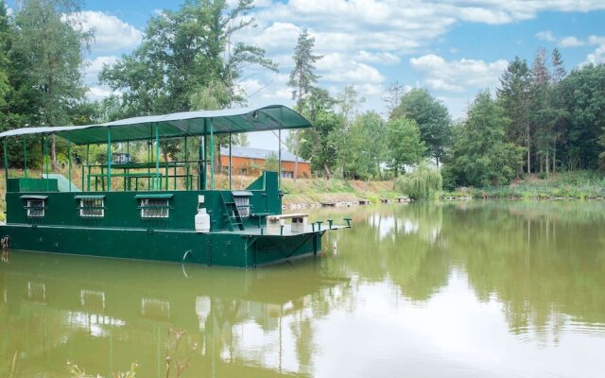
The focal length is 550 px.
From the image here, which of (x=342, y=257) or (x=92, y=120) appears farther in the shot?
(x=92, y=120)

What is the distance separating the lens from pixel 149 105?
1464 inches

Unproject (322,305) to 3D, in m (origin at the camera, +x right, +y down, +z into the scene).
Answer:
(0.40, 2.27, 10.62)

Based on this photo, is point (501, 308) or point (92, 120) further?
point (92, 120)

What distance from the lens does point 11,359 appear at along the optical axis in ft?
24.7

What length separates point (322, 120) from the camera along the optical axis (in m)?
54.6

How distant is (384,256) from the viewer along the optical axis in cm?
1706

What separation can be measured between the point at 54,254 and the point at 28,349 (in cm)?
1063

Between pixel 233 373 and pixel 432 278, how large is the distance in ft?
25.0

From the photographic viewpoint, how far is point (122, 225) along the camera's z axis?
650 inches

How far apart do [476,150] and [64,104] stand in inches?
1730

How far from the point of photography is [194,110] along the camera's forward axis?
34.2 m

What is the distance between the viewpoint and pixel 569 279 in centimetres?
1288

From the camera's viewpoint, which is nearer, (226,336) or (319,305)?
(226,336)

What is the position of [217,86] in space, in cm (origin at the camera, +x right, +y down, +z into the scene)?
(-550, -666, 3544)

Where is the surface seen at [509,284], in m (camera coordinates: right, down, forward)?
(4.74, 2.19, 12.46)

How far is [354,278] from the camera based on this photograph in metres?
13.5

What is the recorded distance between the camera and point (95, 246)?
16953 mm

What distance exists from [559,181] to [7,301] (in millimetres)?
59197

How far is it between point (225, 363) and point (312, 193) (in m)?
38.9

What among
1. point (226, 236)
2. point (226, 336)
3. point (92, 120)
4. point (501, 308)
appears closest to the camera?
point (226, 336)

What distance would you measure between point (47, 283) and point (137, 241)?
123 inches

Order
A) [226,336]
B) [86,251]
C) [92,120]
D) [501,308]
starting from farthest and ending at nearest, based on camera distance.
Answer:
[92,120]
[86,251]
[501,308]
[226,336]
